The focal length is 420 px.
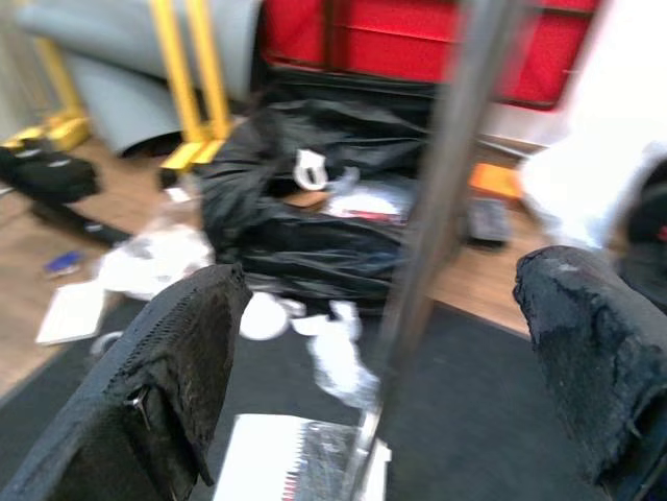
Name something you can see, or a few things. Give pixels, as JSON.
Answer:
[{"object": "pole", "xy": [438, 209]}]

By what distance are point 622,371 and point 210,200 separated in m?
0.812

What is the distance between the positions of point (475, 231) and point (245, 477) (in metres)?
0.710

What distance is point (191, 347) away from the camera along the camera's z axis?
2.82 inches

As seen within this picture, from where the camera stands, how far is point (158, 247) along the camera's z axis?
0.948 metres

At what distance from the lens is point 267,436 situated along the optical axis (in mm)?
684

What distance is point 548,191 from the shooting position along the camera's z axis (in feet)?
3.400

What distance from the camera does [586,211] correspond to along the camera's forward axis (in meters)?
0.969

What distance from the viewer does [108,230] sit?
3.220 ft

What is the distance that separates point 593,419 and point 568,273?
27 mm

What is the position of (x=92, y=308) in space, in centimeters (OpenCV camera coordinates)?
(-49.4, 12.6, 85.9)

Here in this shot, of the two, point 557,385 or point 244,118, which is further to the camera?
point 244,118

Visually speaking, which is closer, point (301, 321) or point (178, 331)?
point (178, 331)

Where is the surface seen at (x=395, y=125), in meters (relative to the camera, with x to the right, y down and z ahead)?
(0.130, -0.260, 0.912)

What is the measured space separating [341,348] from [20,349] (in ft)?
2.025

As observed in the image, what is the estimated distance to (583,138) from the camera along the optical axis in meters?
1.003

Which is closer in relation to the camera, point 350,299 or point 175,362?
point 175,362

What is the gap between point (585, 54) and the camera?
3.408 ft
